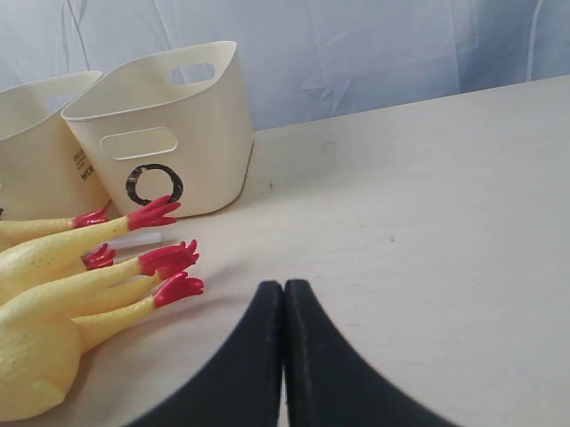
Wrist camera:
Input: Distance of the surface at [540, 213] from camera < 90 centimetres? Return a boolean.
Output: true
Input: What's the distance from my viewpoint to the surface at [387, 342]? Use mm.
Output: Roughly 316 millimetres.
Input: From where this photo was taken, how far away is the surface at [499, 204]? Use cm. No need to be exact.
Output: It's 42 centimetres away.
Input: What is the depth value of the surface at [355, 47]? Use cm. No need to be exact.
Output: It's 74 centimetres away.
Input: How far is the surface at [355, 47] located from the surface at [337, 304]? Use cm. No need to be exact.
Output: Roughly 52 centimetres in a straight line.
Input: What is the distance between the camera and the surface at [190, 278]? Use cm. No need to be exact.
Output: About 38 centimetres from the camera.
